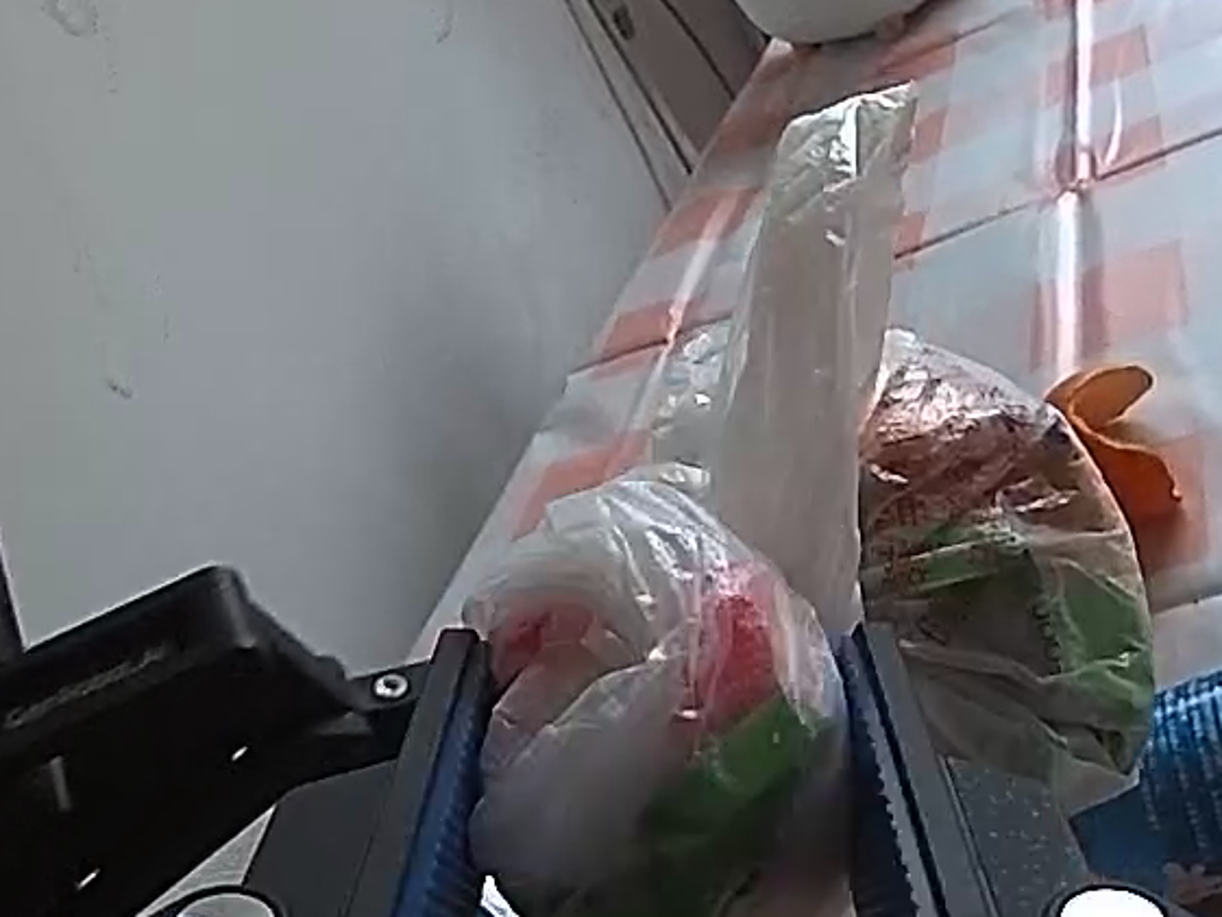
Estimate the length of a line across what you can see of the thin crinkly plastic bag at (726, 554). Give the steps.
True size ~ 2.8 cm
Edge pixels: (528, 537), (854, 565)
Apparent size = sqrt((854 - 528)**2 + (565 - 537)**2) = 327 px
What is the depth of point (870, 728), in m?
0.096
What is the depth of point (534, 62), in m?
1.074
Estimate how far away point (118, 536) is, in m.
0.602
